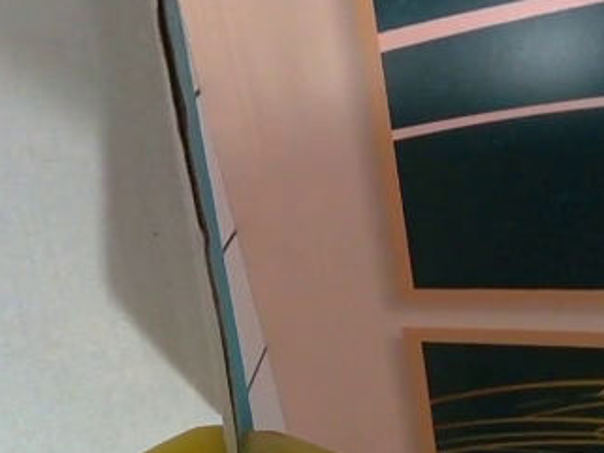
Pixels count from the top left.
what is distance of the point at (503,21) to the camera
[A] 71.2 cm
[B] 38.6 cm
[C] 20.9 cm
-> B
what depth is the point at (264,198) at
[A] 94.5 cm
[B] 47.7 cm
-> B
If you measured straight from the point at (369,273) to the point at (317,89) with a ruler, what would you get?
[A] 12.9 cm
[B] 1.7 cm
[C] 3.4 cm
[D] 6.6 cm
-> A
